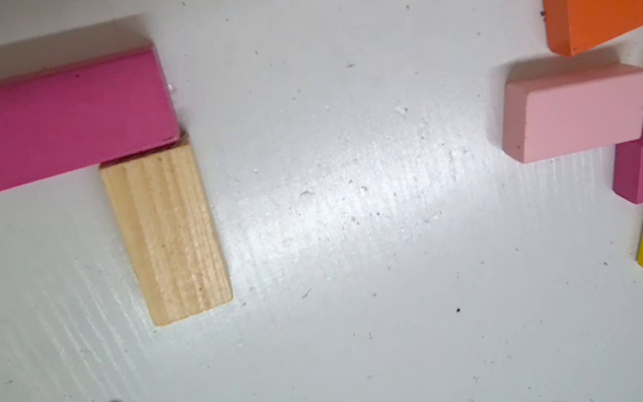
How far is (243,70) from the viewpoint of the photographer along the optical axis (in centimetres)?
17.5

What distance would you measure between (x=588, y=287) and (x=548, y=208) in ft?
0.18

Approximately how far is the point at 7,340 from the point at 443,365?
184 mm

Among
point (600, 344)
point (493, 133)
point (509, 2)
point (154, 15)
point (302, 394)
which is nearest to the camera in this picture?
point (154, 15)

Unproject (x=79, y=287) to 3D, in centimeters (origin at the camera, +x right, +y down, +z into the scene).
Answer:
(-8.7, 2.8, 19.1)

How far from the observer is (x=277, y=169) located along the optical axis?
0.19 m

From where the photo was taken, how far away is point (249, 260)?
0.20 meters

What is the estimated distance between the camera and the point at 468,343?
0.25m

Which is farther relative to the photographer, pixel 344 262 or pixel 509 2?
pixel 344 262

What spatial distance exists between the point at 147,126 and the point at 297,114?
5.3cm

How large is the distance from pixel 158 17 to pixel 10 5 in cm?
4.2

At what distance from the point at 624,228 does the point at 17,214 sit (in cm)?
26.6

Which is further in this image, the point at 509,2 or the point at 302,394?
the point at 302,394

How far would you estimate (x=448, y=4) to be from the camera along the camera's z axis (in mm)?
184

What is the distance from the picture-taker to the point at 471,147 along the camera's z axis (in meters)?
0.21

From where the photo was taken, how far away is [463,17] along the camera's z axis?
0.19m

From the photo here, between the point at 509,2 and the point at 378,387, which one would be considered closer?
the point at 509,2

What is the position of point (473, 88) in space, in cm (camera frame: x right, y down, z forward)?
(6.2, -4.3, 20.0)

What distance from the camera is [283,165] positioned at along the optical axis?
19.3 cm

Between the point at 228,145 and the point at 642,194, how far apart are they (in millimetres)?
186

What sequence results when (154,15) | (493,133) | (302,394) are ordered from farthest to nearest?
(302,394) > (493,133) > (154,15)

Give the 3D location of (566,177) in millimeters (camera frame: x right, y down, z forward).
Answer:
(114, -11, 230)

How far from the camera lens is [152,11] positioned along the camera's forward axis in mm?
161
